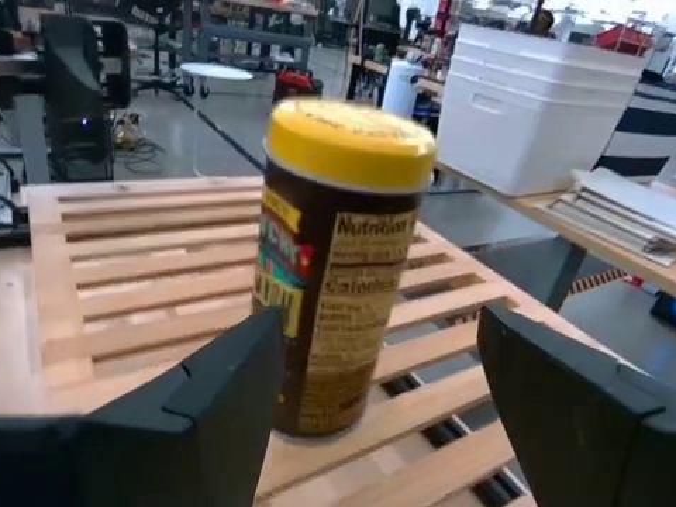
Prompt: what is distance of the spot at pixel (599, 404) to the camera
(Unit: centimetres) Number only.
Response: 6.5

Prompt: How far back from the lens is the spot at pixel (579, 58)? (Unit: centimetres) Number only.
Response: 92.8

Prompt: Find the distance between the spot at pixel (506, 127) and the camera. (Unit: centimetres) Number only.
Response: 101.2

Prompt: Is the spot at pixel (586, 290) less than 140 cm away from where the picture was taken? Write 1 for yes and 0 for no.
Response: 0

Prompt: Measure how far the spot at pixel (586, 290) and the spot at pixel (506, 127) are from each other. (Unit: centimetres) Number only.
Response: 169.2

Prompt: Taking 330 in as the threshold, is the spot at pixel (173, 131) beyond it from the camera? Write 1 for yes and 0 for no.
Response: 0

